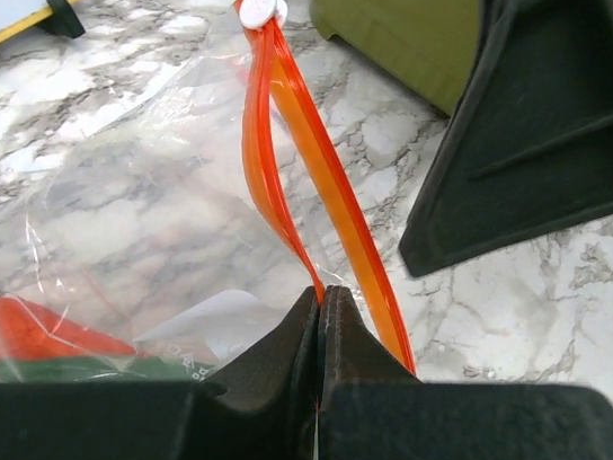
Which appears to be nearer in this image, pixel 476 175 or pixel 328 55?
pixel 476 175

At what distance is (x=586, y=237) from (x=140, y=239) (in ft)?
1.362

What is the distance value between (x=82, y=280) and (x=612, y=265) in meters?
0.469

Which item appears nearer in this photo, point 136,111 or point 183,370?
point 183,370

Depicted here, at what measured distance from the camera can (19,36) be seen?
401 millimetres

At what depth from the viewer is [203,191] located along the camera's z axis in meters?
0.379

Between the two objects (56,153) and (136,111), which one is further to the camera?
(136,111)

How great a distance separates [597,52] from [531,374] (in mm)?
321

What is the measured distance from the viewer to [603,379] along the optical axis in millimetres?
395

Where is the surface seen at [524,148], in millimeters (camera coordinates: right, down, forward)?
(63, -24, 137)

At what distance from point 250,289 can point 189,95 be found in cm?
17.7

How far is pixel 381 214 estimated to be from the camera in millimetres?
414

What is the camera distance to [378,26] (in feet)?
1.459

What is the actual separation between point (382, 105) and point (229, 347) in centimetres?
28.0

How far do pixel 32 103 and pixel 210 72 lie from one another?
13.9cm

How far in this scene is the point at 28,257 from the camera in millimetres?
324

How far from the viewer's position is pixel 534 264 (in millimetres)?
434

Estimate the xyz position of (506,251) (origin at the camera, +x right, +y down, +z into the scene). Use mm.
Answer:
(183, 20, 432)

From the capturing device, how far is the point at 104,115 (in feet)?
1.272

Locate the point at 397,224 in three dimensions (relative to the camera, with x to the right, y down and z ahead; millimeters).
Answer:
(78, -4, 414)

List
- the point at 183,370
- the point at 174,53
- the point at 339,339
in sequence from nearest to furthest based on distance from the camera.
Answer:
the point at 339,339, the point at 183,370, the point at 174,53

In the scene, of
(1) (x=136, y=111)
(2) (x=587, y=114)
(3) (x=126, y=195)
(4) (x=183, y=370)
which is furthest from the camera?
(1) (x=136, y=111)

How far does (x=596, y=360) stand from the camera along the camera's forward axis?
40.2 cm
